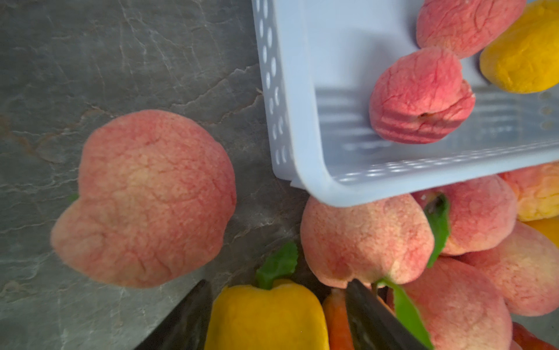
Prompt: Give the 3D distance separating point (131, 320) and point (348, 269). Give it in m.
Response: 0.13

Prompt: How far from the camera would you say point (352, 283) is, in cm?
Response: 9

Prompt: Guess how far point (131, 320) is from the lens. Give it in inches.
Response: 5

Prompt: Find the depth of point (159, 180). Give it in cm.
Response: 7

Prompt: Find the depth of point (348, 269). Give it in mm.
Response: 97

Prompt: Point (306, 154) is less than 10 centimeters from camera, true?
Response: Yes

